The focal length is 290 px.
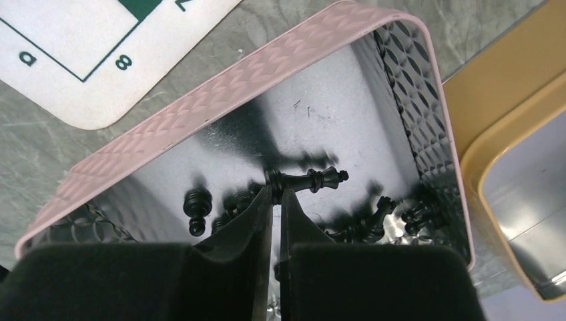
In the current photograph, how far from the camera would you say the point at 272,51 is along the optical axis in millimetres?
117

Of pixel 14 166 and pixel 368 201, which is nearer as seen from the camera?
pixel 14 166

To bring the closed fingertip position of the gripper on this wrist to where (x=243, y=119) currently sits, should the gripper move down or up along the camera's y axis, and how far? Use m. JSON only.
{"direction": "up", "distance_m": 0.039}

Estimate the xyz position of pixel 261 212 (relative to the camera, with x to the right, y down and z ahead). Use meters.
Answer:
(-0.010, 0.020, 0.106)

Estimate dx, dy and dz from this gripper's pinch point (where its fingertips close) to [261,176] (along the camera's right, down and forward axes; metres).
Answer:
(-0.009, -0.008, 0.019)

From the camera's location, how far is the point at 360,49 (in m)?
0.140

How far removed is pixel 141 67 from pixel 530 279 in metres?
0.313

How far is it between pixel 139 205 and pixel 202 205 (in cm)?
3.6

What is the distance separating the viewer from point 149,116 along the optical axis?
138 millimetres

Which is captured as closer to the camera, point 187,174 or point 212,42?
point 212,42

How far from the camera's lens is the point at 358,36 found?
89mm

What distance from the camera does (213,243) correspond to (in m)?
0.079

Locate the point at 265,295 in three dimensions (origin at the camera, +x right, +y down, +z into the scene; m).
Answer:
(-0.008, 0.046, 0.098)

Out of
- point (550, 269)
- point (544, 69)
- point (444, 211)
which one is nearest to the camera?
point (544, 69)

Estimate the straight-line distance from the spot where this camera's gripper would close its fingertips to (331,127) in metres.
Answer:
0.048

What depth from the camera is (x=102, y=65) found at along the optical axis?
0.122 metres

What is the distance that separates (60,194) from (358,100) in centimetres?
14.3

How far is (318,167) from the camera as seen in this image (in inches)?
6.80

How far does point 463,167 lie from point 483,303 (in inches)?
11.17

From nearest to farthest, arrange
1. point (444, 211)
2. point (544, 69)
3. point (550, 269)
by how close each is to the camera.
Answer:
point (544, 69) → point (444, 211) → point (550, 269)

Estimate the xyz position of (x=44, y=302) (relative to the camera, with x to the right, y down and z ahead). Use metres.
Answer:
(-0.025, 0.015, 0.030)

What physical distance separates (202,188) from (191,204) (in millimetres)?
11

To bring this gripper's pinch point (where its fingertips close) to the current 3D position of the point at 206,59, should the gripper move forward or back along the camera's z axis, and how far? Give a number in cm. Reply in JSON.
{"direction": "back", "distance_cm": 1.9}

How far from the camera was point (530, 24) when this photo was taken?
5.73 inches

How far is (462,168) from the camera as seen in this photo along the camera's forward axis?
0.425ft

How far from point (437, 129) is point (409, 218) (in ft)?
0.284

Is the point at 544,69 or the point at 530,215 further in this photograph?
the point at 530,215
